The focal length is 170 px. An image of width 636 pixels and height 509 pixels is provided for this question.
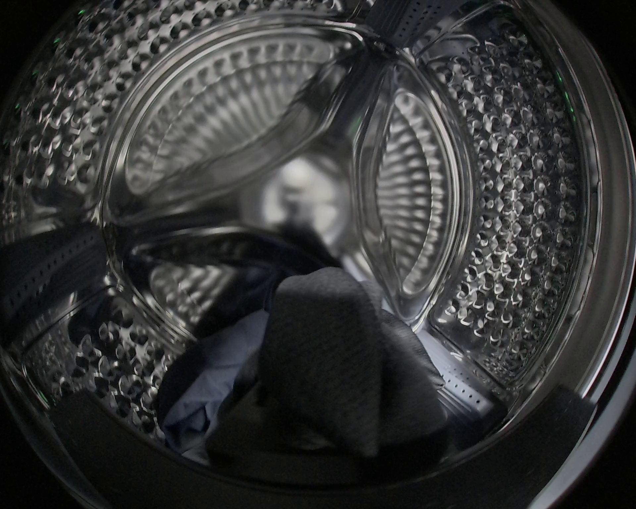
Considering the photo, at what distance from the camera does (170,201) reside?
5.54 inches

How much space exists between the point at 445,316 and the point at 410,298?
0.228ft

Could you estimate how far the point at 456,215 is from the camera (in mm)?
221

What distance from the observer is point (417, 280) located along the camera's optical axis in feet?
0.77

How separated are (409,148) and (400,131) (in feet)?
0.09

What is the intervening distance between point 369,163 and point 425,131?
138 millimetres

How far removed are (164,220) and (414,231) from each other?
31.0cm

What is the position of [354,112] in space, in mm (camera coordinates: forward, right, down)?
(137, 37, -139)

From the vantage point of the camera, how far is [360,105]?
13.5 centimetres

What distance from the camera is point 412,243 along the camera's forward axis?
0.22 metres

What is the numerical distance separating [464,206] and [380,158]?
17.2cm

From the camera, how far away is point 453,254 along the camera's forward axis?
231mm

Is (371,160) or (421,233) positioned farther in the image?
(421,233)

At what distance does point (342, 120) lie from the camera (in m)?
0.14

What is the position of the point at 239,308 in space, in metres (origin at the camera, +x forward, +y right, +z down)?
(0.188, -0.092, 0.064)

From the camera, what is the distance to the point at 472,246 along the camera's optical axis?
0.20 meters

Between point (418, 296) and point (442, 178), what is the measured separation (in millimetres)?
184

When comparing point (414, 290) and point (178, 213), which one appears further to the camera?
point (414, 290)

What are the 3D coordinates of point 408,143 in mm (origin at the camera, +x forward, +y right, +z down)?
(186, 121, -146)

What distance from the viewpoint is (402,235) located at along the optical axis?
211mm
